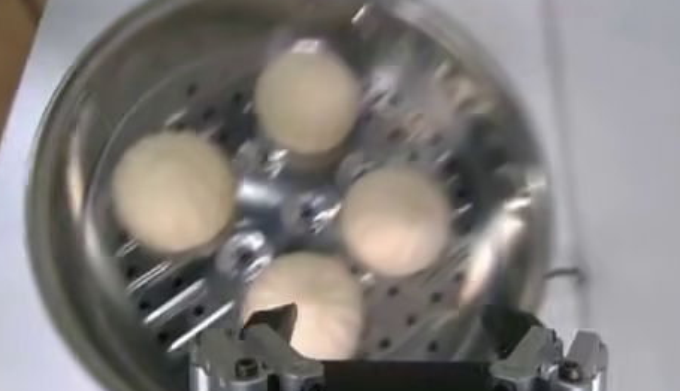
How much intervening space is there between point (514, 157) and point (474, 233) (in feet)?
0.207

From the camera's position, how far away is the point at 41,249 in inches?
10.04

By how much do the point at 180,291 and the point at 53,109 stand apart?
0.131 metres

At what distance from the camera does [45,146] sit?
27.0 centimetres

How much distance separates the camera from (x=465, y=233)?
34.9cm

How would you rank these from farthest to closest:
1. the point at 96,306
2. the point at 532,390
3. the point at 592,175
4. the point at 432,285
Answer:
the point at 592,175, the point at 432,285, the point at 96,306, the point at 532,390

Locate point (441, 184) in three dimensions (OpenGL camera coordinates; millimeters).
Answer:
(74, 8, -351)

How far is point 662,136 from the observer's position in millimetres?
598

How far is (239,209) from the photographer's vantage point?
0.348 meters

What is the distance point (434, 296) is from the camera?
34.8cm

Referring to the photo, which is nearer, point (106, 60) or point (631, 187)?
point (106, 60)

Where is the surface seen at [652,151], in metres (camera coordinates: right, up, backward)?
(0.391, 0.055, -0.587)

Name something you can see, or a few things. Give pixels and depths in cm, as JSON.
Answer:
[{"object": "steamer", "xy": [79, 146], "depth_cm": 30.1}]

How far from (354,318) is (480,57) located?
19.1 cm

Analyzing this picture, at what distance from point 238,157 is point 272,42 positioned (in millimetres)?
94

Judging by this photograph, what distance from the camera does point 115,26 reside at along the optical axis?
293 millimetres

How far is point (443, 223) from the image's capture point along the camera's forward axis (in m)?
0.327

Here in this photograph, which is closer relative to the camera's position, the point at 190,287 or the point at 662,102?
the point at 190,287
